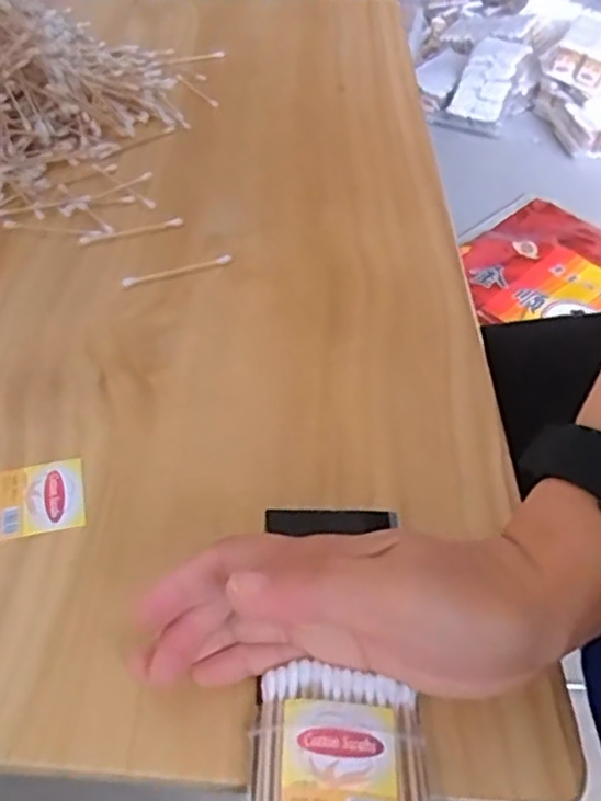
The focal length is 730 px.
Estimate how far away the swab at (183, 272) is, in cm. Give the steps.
Opposite edges: (121, 285), (232, 258)
True size ~ 7.3 cm
Apparent size = sqrt((232 - 121)**2 + (285 - 258)**2) = 114 px
Distance from the camera = focal length * true size / apparent size = 730 * 7.3 / 114 = 46.7 cm
